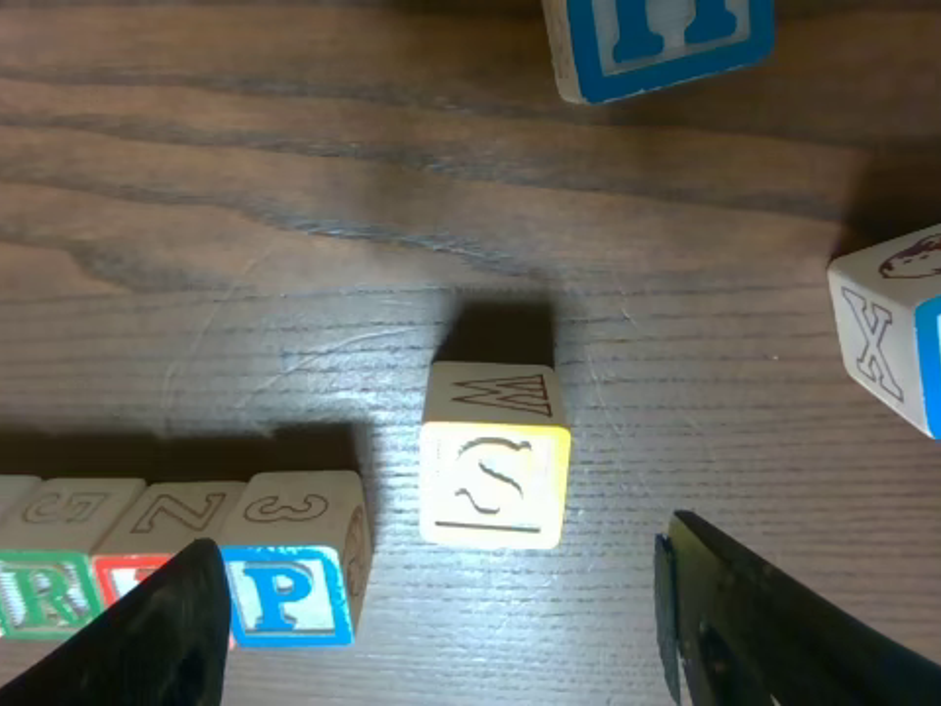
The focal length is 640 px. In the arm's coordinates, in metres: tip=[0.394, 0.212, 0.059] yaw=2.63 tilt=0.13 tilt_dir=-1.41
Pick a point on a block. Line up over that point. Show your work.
Block: at (297, 548)
Spot straight below the gripper: (442, 462)
Error right in the image ≈ -0.032 m
Error up in the image ≈ -0.024 m
Image right, in the arm's axes = (cos(yaw), sin(yaw)) = (cos(2.63), sin(2.63)) = (-0.872, 0.490)
Image up, in the arm's axes = (-sin(yaw), cos(yaw)) = (-0.490, -0.872)
Move = error right × image right + error up × image up = -0.032 × (-0.872, 0.490) + (-0.024) × (-0.490, -0.872) = (0.040, 0.005) m
New position = tip + move = (0.394, 0.212) + (0.040, 0.005) = (0.434, 0.217) m
Length of the move = √(0.040² + 0.005²) = 0.040 m
Already lined up (within 0.02 m)? 0.040 ≥ 0.02, so no
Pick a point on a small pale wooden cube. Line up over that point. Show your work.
Small pale wooden cube: at (496, 440)
Spot straight below the gripper: (442, 462)
Error right in the image ≈ 0.011 m
Error up in the image ≈ 0.005 m
Image right, in the arm's axes = (cos(yaw), sin(yaw)) = (cos(2.63), sin(2.63)) = (-0.872, 0.490)
Image up, in the arm's axes = (-sin(yaw), cos(yaw)) = (-0.490, -0.872)
Move = error right × image right + error up × image up = 0.011 × (-0.872, 0.490) + 0.005 × (-0.490, -0.872) = (-0.012, 0.001) m
New position = tip + move = (0.394, 0.212) + (-0.012, 0.001) = (0.382, 0.213) m
Length of the move = √((-0.012)² + 0.001²) = 0.012 m
Already lined up (within 0.02 m)? 0.012 < 0.02, so yes
